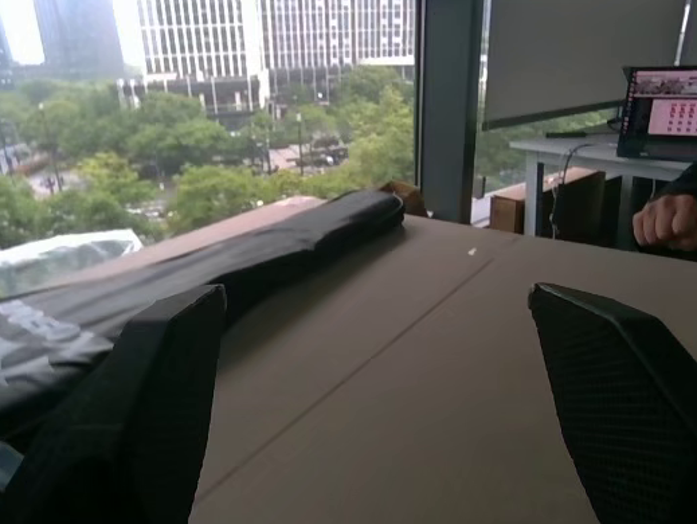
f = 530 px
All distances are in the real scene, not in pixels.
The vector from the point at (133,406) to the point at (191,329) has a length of 2.2 cm.
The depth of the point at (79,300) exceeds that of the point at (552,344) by 35.4 cm.
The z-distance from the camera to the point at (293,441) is 32.3 cm.
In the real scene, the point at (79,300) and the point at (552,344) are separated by 44.5 cm, point to point.
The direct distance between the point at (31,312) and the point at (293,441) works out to 26.5 cm.
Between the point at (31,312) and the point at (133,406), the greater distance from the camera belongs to the point at (31,312).
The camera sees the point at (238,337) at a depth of 45.0 cm.
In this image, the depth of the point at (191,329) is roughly 8.1 cm.
